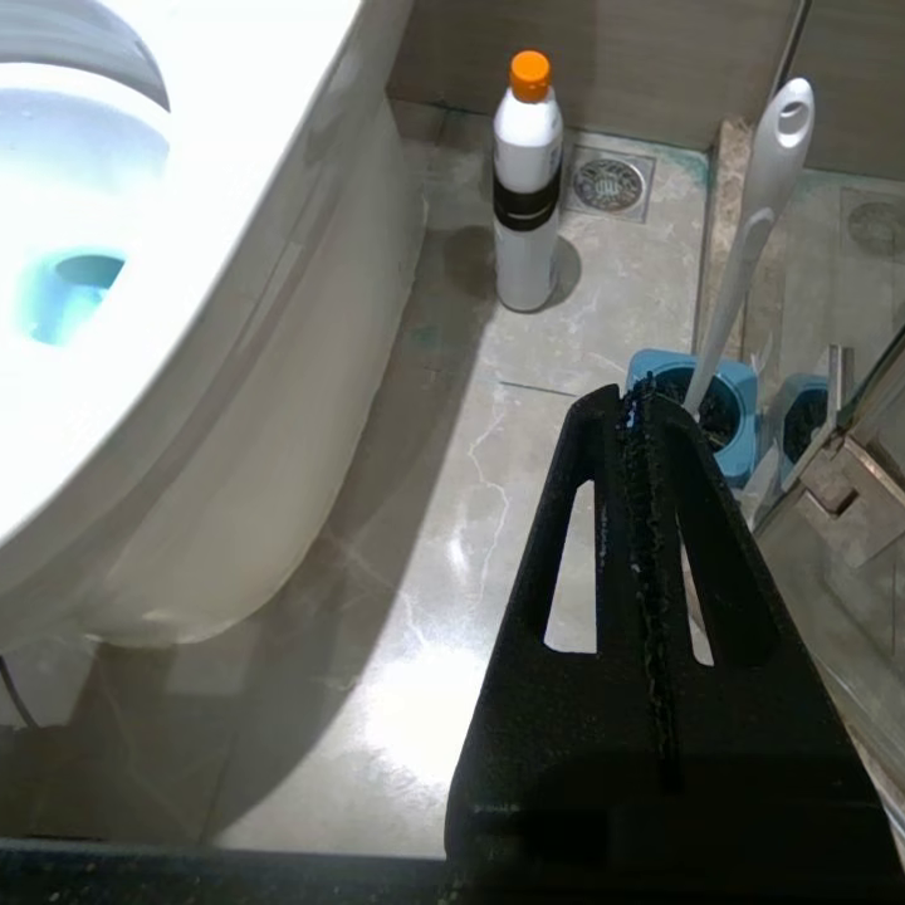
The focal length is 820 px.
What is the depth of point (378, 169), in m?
0.724
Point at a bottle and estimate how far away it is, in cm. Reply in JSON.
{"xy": [529, 115], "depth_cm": 64.2}
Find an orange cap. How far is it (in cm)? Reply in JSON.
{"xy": [529, 64], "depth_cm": 62.7}
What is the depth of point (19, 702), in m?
0.670
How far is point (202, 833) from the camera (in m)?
0.629
